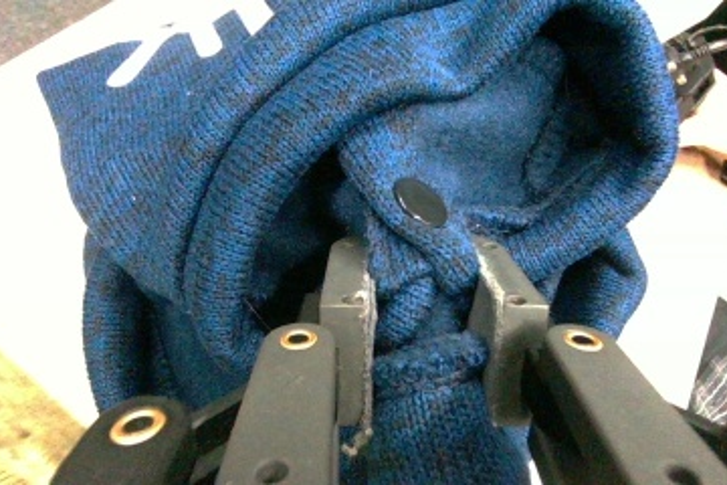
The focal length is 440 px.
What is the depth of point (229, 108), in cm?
8.0
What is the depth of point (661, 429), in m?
0.053
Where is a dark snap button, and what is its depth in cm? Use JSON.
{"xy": [423, 199], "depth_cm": 9.1}
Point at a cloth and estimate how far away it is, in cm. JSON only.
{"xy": [513, 132], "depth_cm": 10.2}
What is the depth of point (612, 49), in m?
0.090
